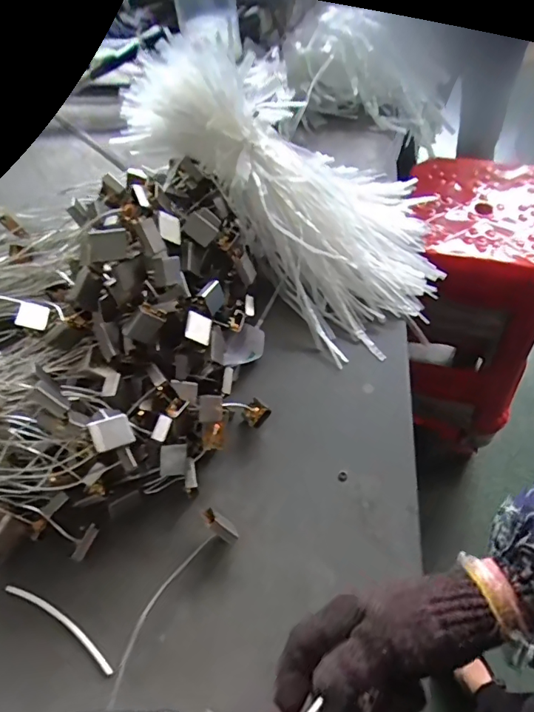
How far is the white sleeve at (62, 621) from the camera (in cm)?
43.6
